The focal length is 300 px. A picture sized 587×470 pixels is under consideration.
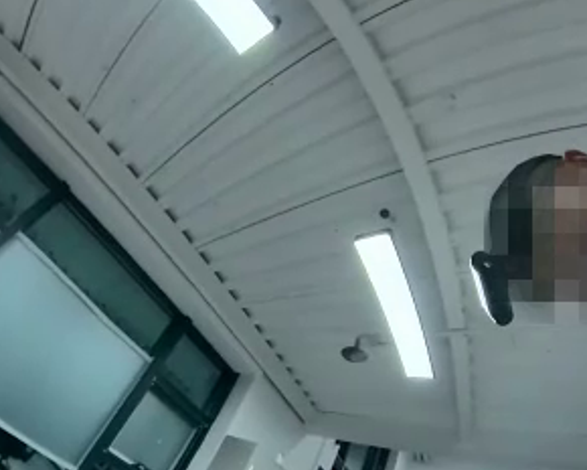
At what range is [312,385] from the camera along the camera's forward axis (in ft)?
11.391

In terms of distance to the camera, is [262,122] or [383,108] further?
[262,122]

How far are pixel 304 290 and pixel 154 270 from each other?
1343 millimetres

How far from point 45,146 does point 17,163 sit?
0.344 m

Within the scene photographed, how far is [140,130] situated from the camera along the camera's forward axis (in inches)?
84.68

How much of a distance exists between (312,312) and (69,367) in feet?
7.058

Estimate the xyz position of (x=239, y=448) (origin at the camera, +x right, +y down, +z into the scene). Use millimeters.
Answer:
(-366, 1869, 2284)

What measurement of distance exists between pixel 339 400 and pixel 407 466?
590.4cm

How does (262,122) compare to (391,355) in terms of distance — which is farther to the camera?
(391,355)

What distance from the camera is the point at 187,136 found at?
2.099m

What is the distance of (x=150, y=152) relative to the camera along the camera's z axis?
2254 mm

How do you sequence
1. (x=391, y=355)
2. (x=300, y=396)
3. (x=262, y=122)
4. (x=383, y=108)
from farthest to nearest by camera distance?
1. (x=300, y=396)
2. (x=391, y=355)
3. (x=262, y=122)
4. (x=383, y=108)

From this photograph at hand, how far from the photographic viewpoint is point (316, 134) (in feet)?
6.166

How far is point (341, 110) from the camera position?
5.781 feet

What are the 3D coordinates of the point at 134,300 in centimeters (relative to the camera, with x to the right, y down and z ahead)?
(-146.8, 56.2, 259.4)

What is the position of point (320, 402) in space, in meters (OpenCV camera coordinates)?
(0.456, 2.035, 3.616)

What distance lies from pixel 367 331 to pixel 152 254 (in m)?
1.952

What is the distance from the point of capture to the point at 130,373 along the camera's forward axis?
2.243m

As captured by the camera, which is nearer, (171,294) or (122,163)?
(122,163)

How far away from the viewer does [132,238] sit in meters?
2.440

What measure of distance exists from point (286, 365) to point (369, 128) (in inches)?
104.09

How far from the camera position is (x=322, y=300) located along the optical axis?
262.3 cm

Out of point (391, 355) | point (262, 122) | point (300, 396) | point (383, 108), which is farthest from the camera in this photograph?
point (300, 396)
